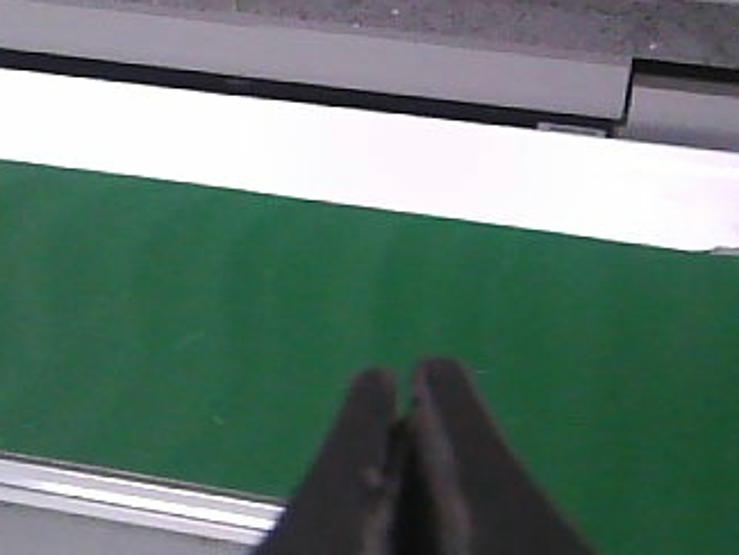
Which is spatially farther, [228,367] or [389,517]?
[228,367]

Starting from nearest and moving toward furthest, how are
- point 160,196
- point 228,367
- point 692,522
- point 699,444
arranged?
point 692,522
point 699,444
point 228,367
point 160,196

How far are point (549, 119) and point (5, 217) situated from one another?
1.022ft

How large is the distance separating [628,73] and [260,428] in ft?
1.08

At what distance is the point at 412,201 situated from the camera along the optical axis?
0.58 metres

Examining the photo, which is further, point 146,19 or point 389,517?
point 146,19

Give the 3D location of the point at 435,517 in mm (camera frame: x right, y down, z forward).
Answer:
(5, 18, 88)

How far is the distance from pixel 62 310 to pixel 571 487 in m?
0.19

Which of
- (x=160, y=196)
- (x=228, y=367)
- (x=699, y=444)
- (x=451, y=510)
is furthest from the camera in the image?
(x=160, y=196)

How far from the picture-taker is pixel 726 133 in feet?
2.01

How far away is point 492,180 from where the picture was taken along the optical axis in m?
0.59

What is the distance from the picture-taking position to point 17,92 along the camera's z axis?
64.4cm

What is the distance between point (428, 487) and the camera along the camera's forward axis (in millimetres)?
91

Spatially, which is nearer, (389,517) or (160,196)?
(389,517)

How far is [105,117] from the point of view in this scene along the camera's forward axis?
62.9 centimetres

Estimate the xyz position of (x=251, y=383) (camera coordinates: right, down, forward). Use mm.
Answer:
(-40, 35, 389)

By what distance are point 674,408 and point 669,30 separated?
0.839ft

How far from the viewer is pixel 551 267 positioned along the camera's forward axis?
433mm

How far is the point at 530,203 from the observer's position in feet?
1.89

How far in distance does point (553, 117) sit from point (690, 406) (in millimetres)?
281

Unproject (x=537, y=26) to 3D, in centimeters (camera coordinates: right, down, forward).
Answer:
(8.9, -13.2, 57.8)

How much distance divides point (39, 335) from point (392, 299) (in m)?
0.13

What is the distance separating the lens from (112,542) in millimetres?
428
